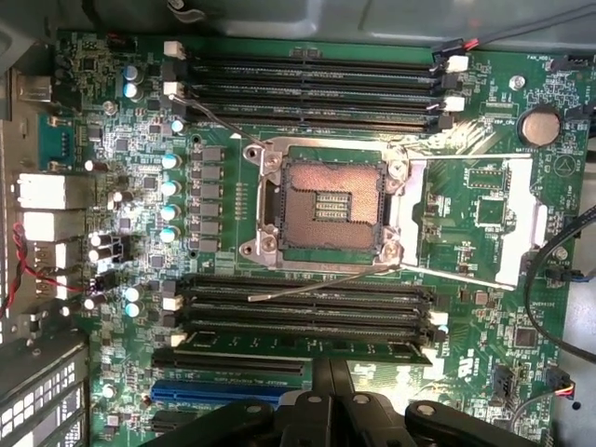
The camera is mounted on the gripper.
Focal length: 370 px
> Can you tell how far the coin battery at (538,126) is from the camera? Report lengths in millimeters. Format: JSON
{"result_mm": 202}
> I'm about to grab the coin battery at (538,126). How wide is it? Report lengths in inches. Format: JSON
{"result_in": 0.9}
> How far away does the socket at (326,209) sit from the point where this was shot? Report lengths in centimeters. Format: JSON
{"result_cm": 21.3}
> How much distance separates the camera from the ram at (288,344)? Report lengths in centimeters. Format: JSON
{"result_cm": 20.6}
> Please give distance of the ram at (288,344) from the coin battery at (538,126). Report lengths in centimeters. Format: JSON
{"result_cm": 18.5}
